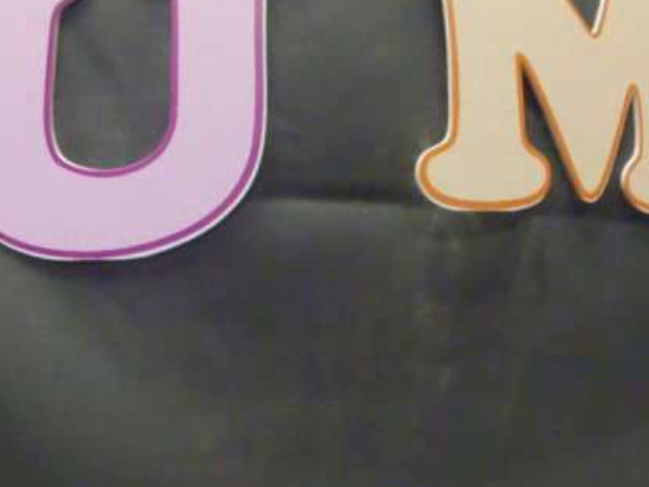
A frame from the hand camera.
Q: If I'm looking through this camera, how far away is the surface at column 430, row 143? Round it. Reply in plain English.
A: The camera is 11 inches from the surface at column 430, row 143.
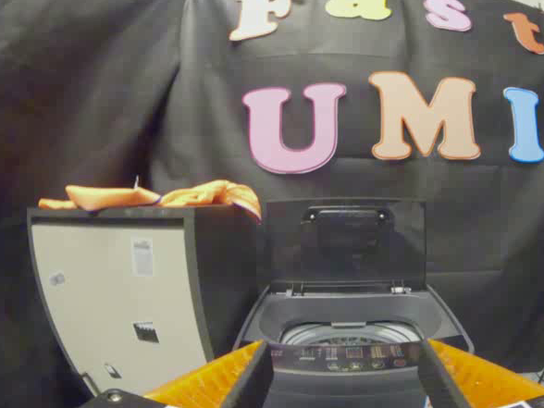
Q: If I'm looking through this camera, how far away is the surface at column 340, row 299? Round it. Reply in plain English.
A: The camera is 23 inches from the surface at column 340, row 299.
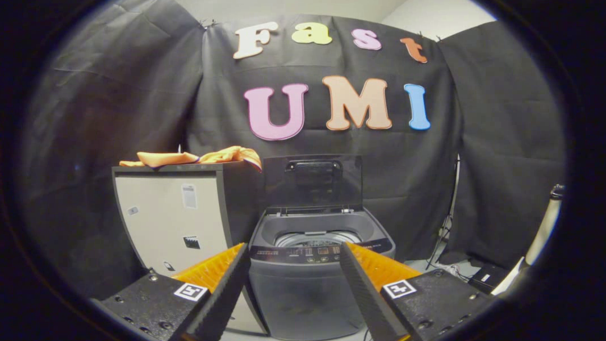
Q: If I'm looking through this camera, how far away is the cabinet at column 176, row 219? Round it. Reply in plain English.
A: The camera is 14 inches from the cabinet at column 176, row 219.
